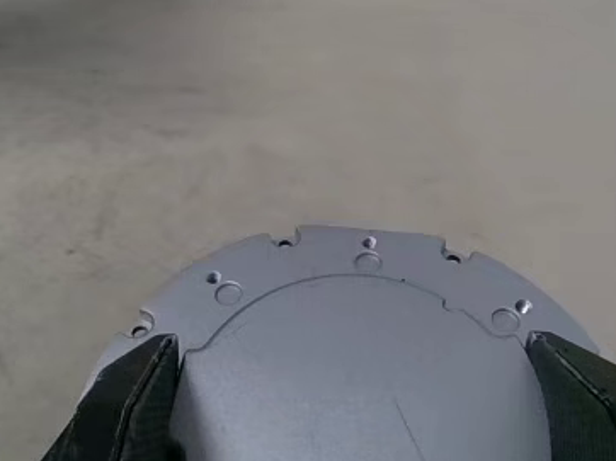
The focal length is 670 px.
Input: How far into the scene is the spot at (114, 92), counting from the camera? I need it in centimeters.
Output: Estimated at 17.7 centimeters.
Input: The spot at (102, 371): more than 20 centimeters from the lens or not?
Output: No.
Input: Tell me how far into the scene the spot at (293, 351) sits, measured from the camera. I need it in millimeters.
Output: About 101 millimeters from the camera.
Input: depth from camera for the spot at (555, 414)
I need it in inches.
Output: It's roughly 3.6 inches from the lens.
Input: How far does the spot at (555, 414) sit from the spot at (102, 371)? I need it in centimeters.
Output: Approximately 6.2 centimeters.
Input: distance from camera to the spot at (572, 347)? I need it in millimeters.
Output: 96 millimeters.
